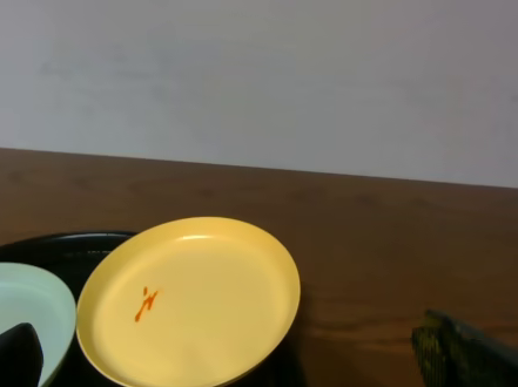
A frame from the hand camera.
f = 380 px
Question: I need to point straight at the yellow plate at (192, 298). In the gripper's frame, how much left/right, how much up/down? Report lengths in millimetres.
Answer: It's 24 mm to the left and 137 mm down.

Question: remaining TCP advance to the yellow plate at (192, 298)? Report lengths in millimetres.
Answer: Approx. 198 mm.

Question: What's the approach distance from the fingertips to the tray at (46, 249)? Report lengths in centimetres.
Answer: The tray at (46, 249) is 27.0 cm ahead.

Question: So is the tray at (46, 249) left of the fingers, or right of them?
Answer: Left, no doubt.

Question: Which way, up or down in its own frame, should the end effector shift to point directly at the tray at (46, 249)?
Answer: In the tool frame, the vertical direction toward the tray at (46, 249) is down.

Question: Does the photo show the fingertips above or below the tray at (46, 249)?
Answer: In the photo, the fingertips are below the tray at (46, 249).

